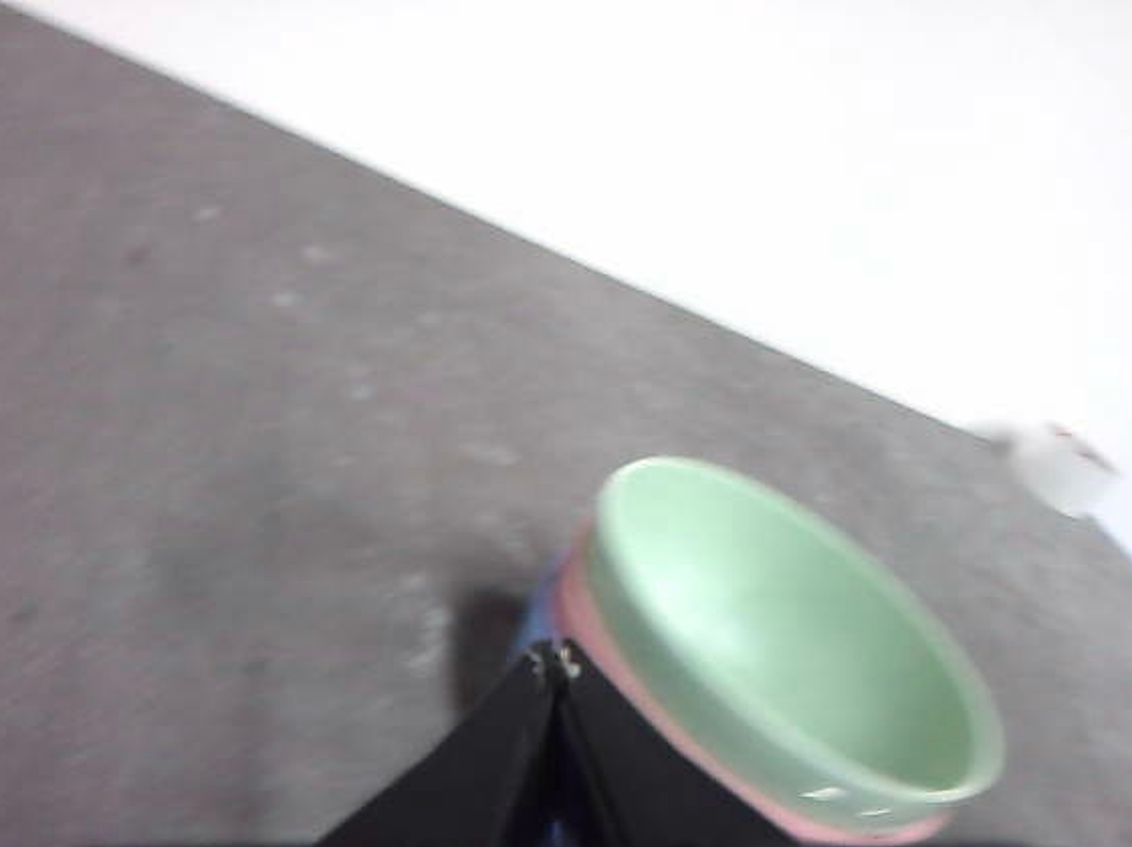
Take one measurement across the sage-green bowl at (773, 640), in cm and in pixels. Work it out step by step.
Physical span: about 13.6 cm
Edges: (607, 481), (949, 806)
Span in pixels = sqrt((949 - 607)^2 + (806 - 481)^2) = 472 px
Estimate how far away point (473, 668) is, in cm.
37.3
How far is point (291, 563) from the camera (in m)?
0.366
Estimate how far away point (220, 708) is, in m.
0.299
